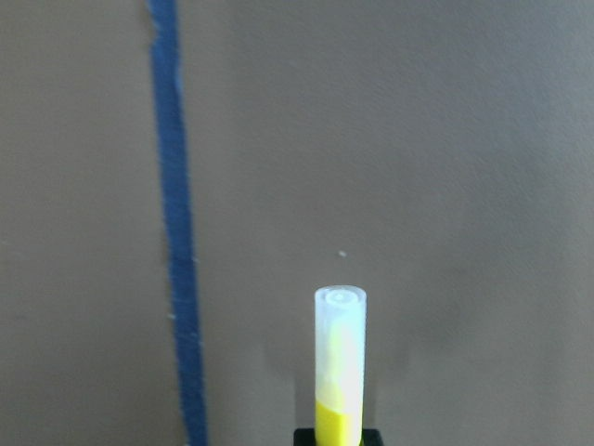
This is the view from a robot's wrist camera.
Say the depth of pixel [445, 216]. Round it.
0.15m
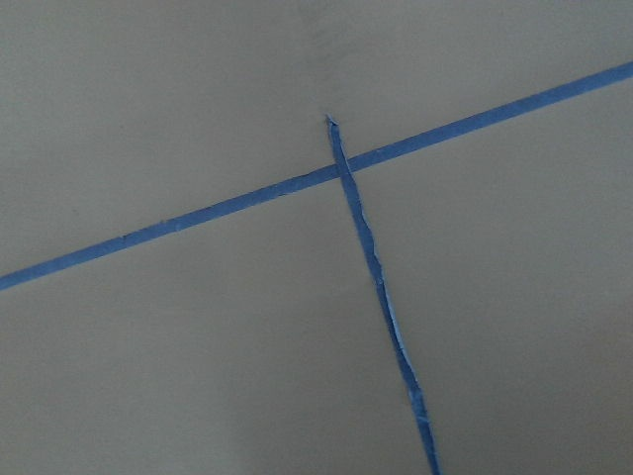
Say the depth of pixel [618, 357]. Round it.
0.31m
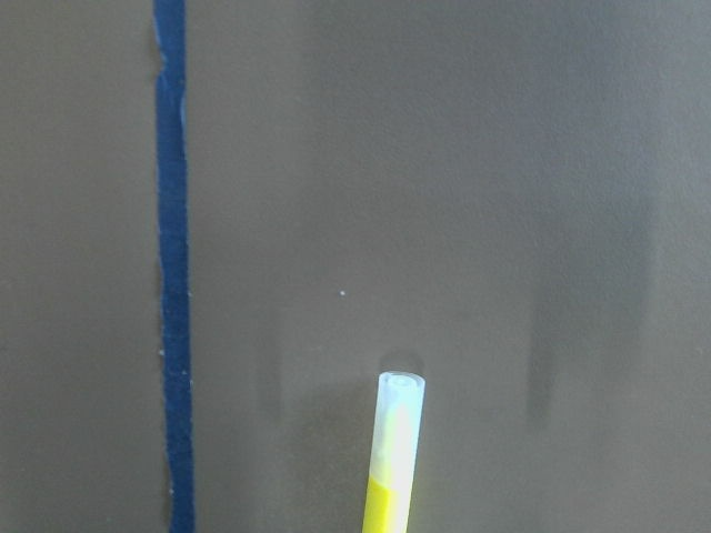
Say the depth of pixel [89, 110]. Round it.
0.17m
